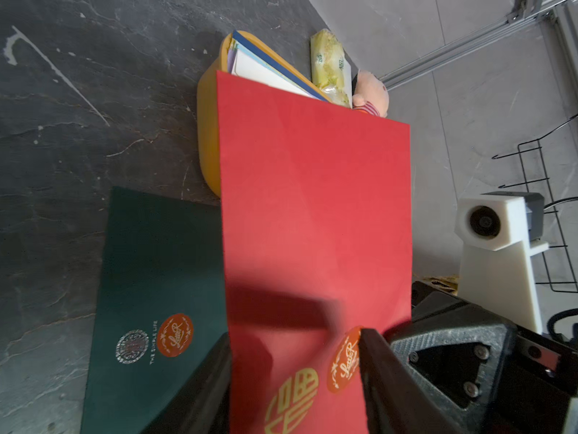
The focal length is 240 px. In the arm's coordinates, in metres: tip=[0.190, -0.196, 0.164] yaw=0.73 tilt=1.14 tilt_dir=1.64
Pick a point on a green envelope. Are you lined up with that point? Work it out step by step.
Green envelope: pixel (161, 284)
Where the gripper would land, going straight down: (299, 347)
Error right in the picture ≈ 0.013 m, after correcting for the viewing angle (in raw pixels, the point is left of the landing spot)
Error up in the picture ≈ 0.028 m
Picture right, in the arm's axes = (cos(yaw), sin(yaw)) = (cos(0.73), sin(0.73)) = (0.745, 0.667)
Picture up, in the arm's axes = (-sin(yaw), cos(yaw)) = (-0.667, 0.745)
Move = error right * picture right + error up * picture up = 0.013 * (0.745, 0.667) + 0.028 * (-0.667, 0.745) = (-0.009, 0.030) m
New position = tip + move = (0.190, -0.196) + (-0.009, 0.030) = (0.181, -0.166) m
Distance to move = sqrt((-0.009)^2 + 0.030^2) = 0.031 m
Lined up (within 0.02 m)? 0.031 >= 0.02, so no
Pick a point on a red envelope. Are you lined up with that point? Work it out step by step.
Red envelope: pixel (316, 206)
Where the gripper would land, going straight down: (299, 347)
Error right in the picture ≈ -0.007 m, after correcting for the viewing angle (in raw pixels, the point is right of the landing spot)
Error up in the picture ≈ 0.049 m
Picture right, in the arm's axes = (cos(yaw), sin(yaw)) = (cos(0.73), sin(0.73)) = (0.745, 0.667)
Picture up, in the arm's axes = (-sin(yaw), cos(yaw)) = (-0.667, 0.745)
Move = error right * picture right + error up * picture up = -0.007 * (0.745, 0.667) + 0.049 * (-0.667, 0.745) = (-0.038, 0.032) m
New position = tip + move = (0.190, -0.196) + (-0.038, 0.032) = (0.152, -0.164) m
Distance to move = sqrt((-0.038)^2 + 0.032^2) = 0.050 m
Lined up (within 0.02 m)? 0.050 >= 0.02, so no
